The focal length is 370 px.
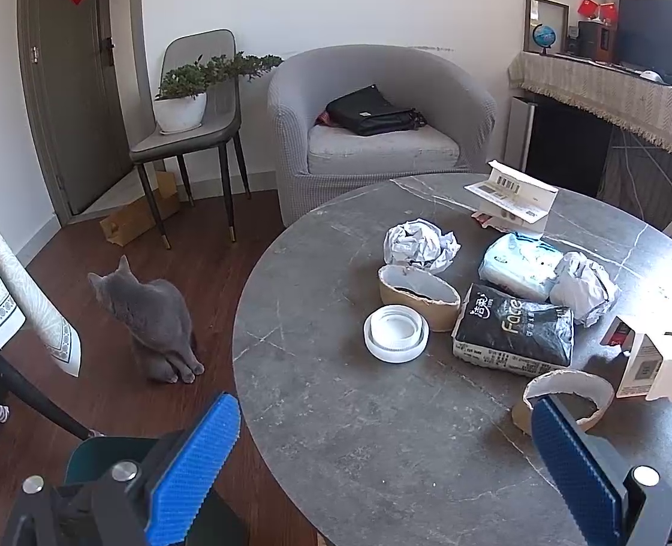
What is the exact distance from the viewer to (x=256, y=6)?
1.269 m

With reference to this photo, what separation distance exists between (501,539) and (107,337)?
1215 mm

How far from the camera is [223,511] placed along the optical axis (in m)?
0.474

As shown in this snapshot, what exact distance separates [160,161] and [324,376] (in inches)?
72.77

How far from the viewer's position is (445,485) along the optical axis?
5.86 inches

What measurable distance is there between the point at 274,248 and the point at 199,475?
0.867ft

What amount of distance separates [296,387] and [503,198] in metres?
0.255

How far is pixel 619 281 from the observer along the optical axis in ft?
0.846

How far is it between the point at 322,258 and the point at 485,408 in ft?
0.606

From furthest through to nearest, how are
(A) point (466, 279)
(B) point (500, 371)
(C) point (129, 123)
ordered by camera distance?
1. (C) point (129, 123)
2. (A) point (466, 279)
3. (B) point (500, 371)

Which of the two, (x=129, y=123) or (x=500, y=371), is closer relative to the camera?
(x=500, y=371)

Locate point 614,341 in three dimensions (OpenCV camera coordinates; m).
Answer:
(0.190, 0.045, 0.196)

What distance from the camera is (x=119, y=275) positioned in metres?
0.675

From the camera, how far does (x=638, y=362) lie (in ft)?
0.496

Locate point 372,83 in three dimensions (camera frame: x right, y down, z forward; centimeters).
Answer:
(13.1, -79.2, 138.5)

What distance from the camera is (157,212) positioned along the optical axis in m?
1.344

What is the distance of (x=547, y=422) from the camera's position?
0.277 ft

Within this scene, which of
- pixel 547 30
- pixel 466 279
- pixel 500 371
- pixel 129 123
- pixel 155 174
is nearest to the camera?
pixel 500 371

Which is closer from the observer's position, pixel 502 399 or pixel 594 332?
pixel 502 399

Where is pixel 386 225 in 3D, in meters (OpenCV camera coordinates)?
(0.049, -0.047, 0.354)

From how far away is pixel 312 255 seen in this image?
320 mm

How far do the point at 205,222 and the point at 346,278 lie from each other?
143.0cm
